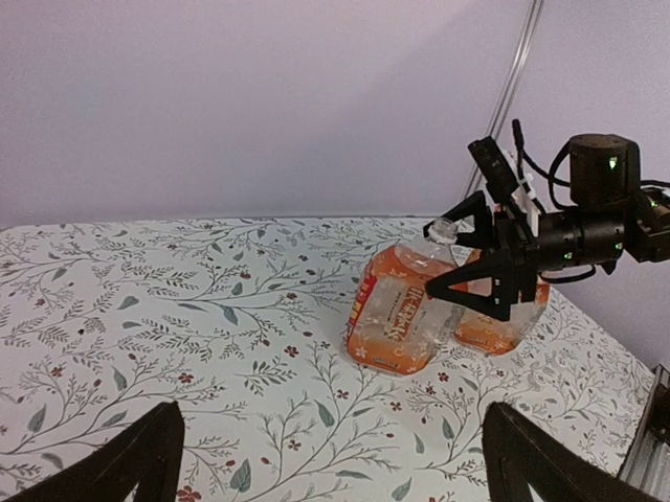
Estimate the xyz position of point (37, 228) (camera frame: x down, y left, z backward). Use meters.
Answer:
(-0.029, 0.471, -0.437)

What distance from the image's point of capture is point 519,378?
454 mm

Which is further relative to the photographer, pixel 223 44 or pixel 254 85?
pixel 254 85

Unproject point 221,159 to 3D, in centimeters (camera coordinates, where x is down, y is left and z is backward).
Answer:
(-15.4, 19.4, -59.6)

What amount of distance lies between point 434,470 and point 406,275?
0.674 feet

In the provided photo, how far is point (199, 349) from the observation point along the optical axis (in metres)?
0.36

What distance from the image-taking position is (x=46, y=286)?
1.163 feet

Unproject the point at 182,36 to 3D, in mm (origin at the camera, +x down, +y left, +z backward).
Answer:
(-321, 227, -447)

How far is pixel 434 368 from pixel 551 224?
0.798 feet

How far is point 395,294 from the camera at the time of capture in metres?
0.36

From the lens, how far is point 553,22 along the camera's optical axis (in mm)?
732

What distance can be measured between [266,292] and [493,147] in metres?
0.34

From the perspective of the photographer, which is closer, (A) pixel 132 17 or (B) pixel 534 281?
(B) pixel 534 281

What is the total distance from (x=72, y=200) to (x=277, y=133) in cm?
38.3

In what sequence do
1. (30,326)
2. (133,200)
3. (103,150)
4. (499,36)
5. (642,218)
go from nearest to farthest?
1. (642,218)
2. (30,326)
3. (103,150)
4. (133,200)
5. (499,36)

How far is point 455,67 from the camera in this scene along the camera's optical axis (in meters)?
0.75

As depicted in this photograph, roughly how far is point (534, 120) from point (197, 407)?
1014 millimetres

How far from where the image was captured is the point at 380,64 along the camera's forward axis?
65.3 centimetres

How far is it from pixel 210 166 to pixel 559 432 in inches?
27.06

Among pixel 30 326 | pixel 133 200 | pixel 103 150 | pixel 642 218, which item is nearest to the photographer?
pixel 642 218

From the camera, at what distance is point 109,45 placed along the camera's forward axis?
39.5 cm

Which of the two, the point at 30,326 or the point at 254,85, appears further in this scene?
the point at 254,85

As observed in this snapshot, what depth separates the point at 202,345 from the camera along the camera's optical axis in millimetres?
369
